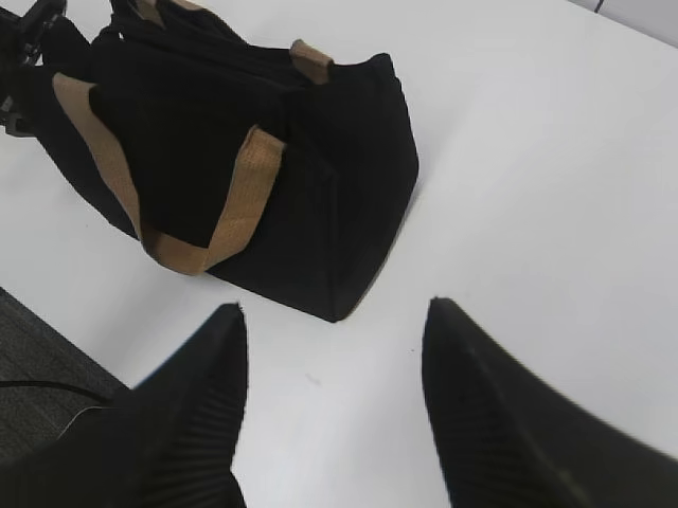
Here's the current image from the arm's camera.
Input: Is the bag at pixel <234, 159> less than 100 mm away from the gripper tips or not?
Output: no
